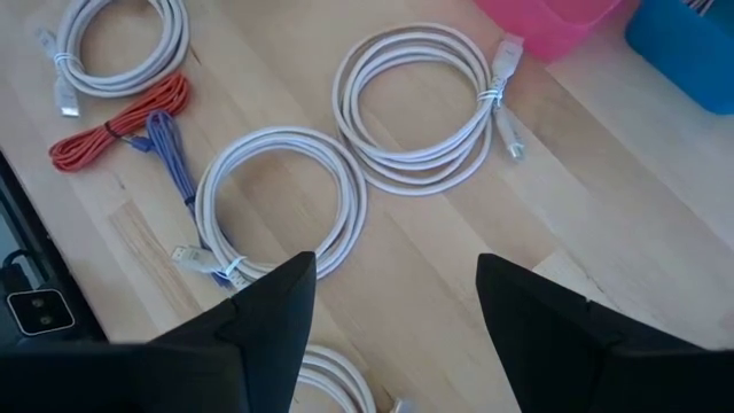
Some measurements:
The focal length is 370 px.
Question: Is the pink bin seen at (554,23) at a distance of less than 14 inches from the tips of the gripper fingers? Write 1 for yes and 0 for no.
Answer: 1

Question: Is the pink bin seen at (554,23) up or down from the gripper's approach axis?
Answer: up

